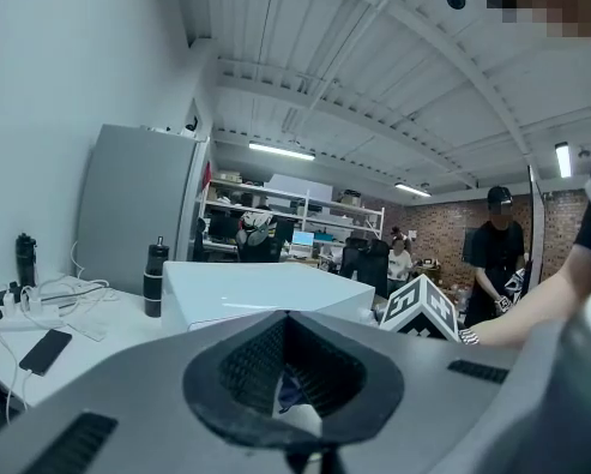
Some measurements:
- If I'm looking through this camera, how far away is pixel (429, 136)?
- about 226.3 centimetres
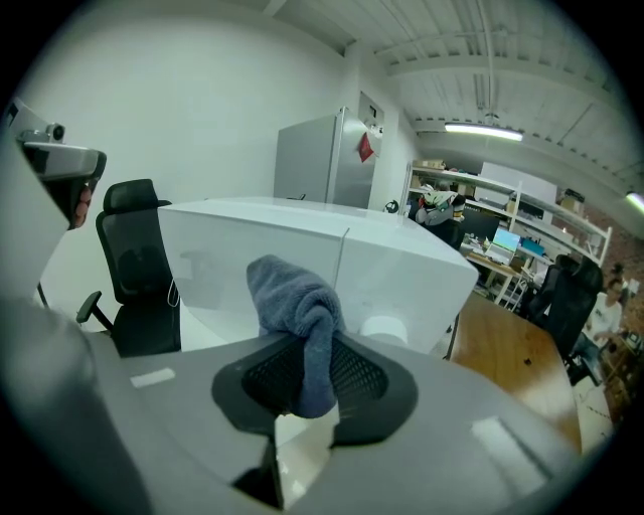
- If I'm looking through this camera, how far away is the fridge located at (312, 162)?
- about 78.8 centimetres
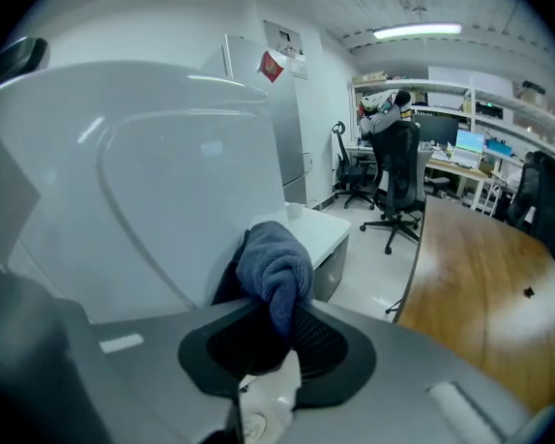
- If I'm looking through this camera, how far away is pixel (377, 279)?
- about 93.9 centimetres
